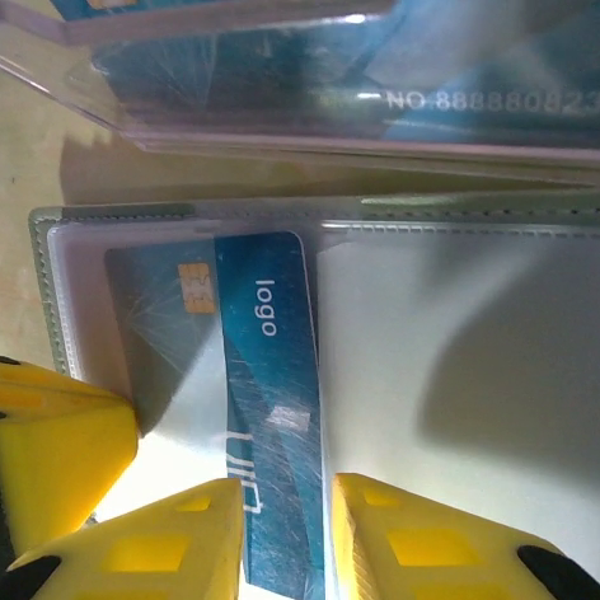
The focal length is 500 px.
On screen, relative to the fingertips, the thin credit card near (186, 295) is higher.
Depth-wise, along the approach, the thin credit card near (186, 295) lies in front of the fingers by 1.3 inches.
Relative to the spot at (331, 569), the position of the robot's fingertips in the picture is higher.
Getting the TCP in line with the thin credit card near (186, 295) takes 0.9 inches to the left and 1.1 inches up.
